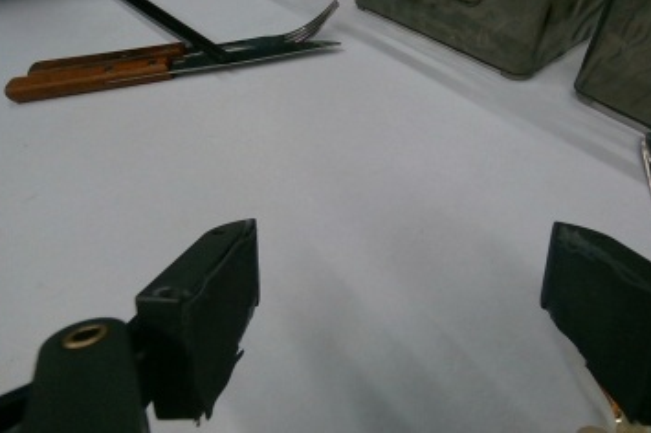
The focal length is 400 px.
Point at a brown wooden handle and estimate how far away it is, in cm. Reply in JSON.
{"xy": [44, 85], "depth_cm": 23.8}
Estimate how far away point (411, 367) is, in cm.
12.7
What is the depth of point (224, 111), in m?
0.224
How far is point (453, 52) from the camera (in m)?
0.242
